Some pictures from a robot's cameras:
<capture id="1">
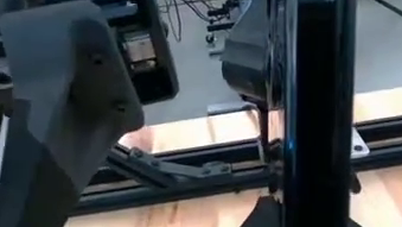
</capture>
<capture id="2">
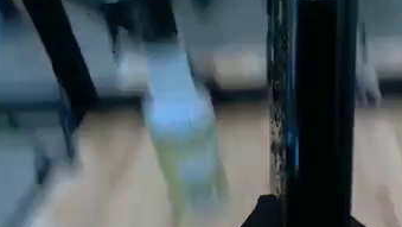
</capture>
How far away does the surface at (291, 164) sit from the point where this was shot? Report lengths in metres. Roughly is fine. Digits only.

0.06

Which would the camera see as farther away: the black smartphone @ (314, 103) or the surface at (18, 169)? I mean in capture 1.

surface at (18, 169)

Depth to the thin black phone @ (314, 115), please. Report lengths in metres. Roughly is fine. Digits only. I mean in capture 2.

0.06

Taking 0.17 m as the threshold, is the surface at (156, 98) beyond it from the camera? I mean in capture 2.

Yes

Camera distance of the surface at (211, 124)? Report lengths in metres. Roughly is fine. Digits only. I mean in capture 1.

0.55

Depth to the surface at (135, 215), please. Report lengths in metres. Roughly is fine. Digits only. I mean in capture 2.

0.45

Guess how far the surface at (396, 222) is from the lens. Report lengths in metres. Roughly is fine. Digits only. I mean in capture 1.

0.32

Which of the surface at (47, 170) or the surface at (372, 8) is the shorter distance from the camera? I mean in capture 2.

surface at (47, 170)

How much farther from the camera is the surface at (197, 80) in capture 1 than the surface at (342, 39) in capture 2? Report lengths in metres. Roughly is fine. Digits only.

2.41

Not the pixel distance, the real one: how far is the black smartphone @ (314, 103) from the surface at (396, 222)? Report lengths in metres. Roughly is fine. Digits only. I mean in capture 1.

0.32

